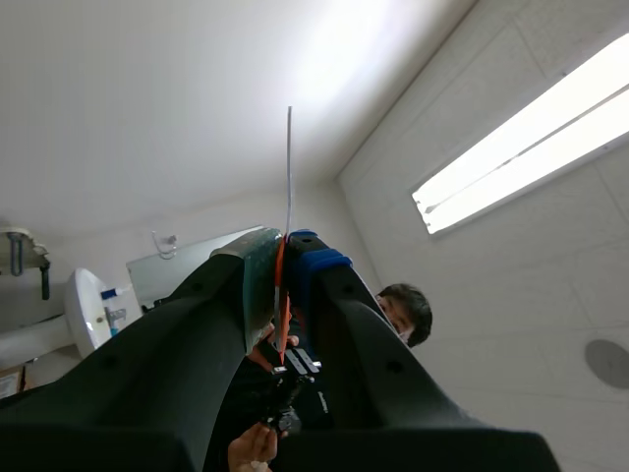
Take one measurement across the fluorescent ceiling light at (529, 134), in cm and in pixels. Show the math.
Actual size: about 24.9 cm
Edges: (515, 115), (555, 169)
Size in the image = sqrt((555 - 515)^2 + (169 - 115)^2) = 67 px
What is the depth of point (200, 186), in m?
2.258
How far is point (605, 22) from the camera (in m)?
1.104
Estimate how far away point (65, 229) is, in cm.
219.0
